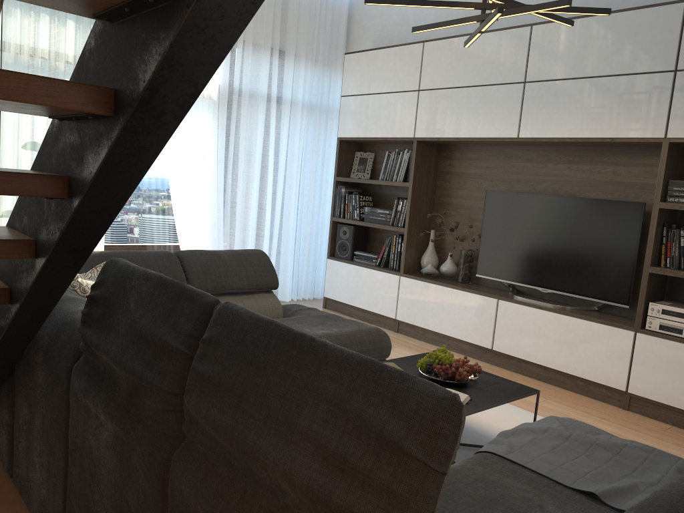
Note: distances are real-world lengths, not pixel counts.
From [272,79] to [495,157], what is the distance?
7.31 ft

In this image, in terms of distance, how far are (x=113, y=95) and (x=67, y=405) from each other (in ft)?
3.46

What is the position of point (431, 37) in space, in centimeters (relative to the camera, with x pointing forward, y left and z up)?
(529, -80, 195)

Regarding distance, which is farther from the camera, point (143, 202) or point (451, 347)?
point (143, 202)

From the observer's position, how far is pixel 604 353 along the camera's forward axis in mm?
3810

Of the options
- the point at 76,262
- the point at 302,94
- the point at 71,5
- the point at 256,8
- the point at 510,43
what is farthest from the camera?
the point at 302,94

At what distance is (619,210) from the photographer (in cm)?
392

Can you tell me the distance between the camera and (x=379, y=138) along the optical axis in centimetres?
533

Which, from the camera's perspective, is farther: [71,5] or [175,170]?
[175,170]

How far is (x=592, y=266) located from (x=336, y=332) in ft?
6.27

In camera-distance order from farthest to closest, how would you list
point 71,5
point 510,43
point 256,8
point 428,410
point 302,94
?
point 302,94, point 510,43, point 71,5, point 256,8, point 428,410

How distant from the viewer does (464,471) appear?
5.98 feet

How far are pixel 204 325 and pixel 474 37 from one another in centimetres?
212

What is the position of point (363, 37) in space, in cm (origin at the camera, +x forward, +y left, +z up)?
(595, -21, 220)

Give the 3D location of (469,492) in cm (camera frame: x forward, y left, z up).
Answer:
(170, -36, -68)

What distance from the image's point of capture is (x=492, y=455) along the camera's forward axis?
1.95 meters

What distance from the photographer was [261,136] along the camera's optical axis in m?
5.56

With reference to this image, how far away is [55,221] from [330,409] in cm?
87

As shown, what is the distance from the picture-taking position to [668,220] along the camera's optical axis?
12.1 feet

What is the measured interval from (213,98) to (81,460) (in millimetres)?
4035

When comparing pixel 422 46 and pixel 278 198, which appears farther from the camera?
pixel 278 198

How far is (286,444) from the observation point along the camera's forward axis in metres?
0.96

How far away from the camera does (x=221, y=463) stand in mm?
1127
